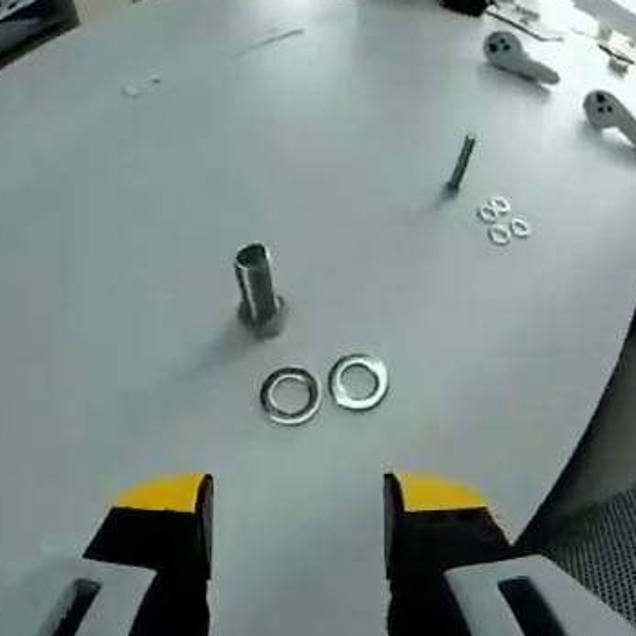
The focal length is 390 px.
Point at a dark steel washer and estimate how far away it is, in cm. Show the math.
Pixel: (290, 372)
Edge pixels: (261, 395), (319, 395)
Size in pixels = 319 - 261 = 58 px
Physical size: about 3.4 cm
Distance from the camera = focal length * physical size / size in pixels = 390 * 3.4 / 58 = 22.9 cm
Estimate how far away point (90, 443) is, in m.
0.205
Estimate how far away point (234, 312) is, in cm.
25.0
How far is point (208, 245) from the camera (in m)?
0.279
